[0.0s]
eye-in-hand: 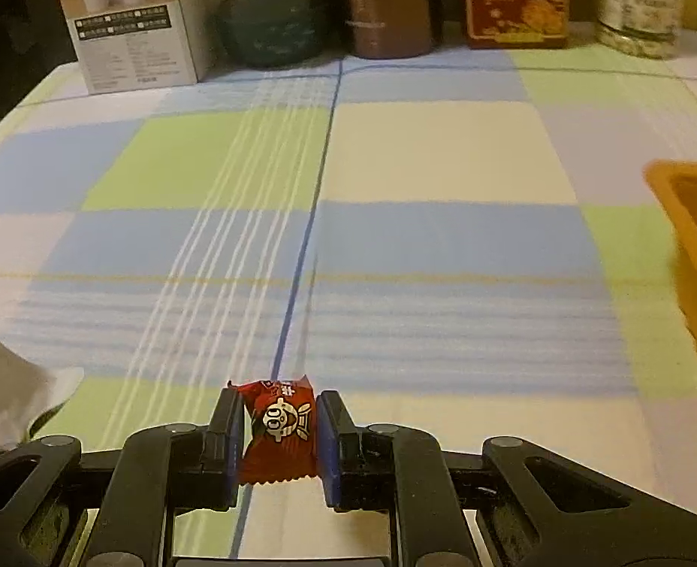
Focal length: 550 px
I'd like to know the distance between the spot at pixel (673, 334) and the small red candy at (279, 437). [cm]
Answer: 22.3 centimeters
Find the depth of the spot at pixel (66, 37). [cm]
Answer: 69.8 centimeters
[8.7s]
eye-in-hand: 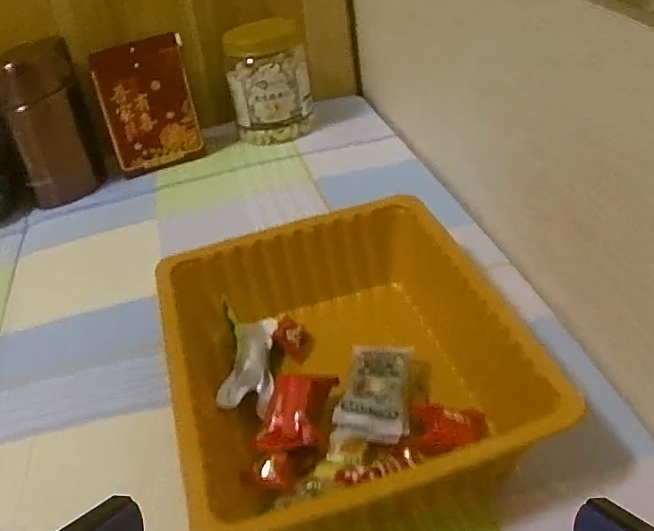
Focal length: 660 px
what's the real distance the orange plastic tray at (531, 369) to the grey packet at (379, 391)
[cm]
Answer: 9.7 centimeters
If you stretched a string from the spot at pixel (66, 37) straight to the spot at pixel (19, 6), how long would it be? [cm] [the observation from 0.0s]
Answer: 9.0 centimeters
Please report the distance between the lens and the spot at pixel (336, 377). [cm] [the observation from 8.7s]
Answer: 44.0 centimeters
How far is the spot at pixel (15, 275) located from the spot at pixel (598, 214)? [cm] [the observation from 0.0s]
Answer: 38.4 centimeters
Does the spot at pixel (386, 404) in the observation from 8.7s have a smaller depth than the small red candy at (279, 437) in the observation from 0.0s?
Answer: no
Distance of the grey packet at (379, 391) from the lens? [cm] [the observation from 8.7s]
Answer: 41.0 centimeters
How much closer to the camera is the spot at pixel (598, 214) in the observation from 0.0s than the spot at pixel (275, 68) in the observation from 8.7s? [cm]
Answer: 44.1 centimeters
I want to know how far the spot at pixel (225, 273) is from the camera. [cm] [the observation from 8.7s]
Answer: 51.6 centimeters
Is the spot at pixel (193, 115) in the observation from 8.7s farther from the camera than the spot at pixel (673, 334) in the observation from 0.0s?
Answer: yes
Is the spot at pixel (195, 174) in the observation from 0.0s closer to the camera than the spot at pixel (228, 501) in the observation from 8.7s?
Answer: no
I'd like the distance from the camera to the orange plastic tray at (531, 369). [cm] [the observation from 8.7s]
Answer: 36.7 centimeters
